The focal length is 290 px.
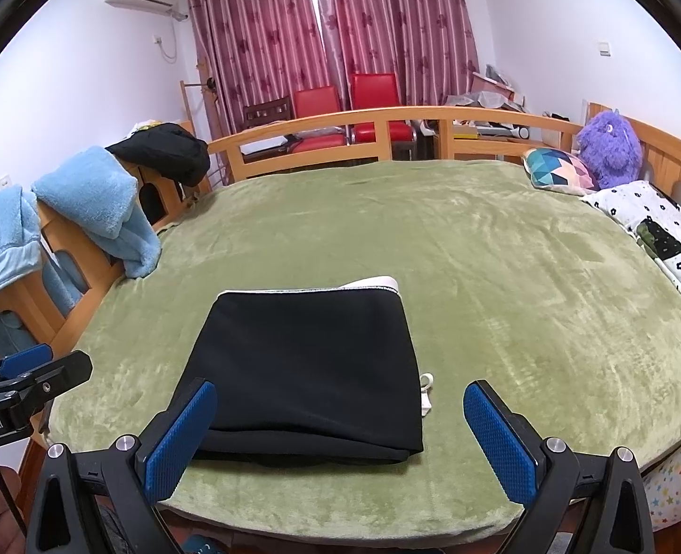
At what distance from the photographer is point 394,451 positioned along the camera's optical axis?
254 millimetres

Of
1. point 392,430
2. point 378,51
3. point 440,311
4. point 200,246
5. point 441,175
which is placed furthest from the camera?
point 378,51

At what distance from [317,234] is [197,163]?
593 mm

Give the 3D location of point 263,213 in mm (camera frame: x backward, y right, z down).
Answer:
(-934, -257, -214)

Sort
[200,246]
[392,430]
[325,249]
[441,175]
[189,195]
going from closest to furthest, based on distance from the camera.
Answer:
[392,430] < [325,249] < [200,246] < [441,175] < [189,195]

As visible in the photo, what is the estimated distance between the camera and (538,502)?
0.134 ft

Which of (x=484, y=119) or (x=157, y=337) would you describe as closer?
(x=157, y=337)

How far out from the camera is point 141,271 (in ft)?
2.412

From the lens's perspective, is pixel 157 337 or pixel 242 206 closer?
pixel 157 337

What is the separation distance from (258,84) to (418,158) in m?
1.519

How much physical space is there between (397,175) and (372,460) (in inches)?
38.06

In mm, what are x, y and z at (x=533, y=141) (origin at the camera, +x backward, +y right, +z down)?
(-1472, 1277, -928)

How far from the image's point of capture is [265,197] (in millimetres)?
1051

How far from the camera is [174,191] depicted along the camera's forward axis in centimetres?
108.6

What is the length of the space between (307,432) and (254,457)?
0.098m

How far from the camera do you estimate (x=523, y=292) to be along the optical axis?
1.522 feet

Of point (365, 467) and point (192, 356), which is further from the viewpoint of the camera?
point (192, 356)

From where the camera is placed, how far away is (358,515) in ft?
0.762

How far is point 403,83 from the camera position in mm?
2038

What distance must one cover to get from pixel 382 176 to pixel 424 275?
1.999 feet

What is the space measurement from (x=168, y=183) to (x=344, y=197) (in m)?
0.763

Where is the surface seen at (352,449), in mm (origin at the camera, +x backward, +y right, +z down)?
(-255, 12, 171)

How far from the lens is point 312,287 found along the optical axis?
1.869 ft
